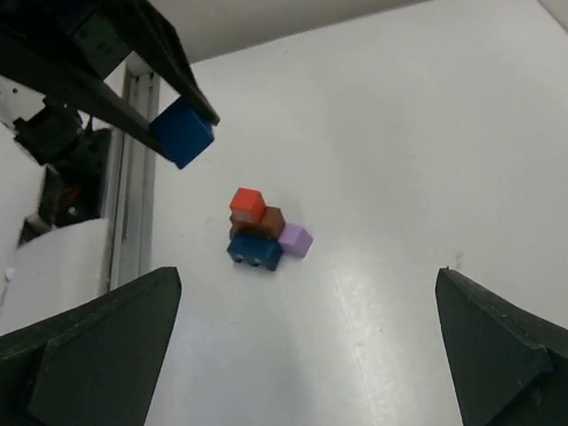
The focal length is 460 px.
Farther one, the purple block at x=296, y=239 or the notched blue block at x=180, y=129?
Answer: I'd go with the purple block.
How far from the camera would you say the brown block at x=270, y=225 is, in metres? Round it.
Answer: Close to 0.54 m.
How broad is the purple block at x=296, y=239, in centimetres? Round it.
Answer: About 4 cm.
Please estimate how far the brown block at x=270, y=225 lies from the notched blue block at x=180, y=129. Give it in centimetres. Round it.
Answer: It comes to 27 cm.
